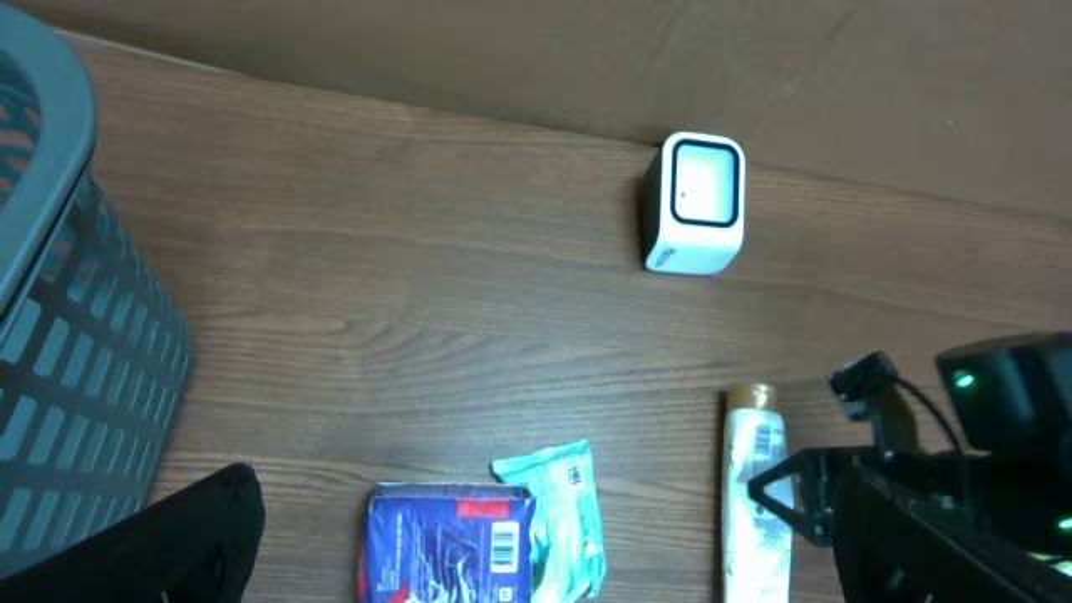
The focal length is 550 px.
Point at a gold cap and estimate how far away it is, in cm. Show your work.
Position in the image: (749, 394)
Opposite edges: (727, 397), (776, 397)
Size in the image = 776 - 727 = 49 px
Real size ≈ 4.4 cm
Distance from the camera = focal length * real size / size in the image = 550 * 4.4 / 49 = 49.4 cm
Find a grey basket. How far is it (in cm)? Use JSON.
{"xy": [94, 334], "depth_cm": 28.5}
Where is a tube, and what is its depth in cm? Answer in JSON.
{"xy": [757, 535], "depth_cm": 45.3}
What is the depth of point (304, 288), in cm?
49.2
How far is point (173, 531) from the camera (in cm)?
7.3
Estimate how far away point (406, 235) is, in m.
0.53
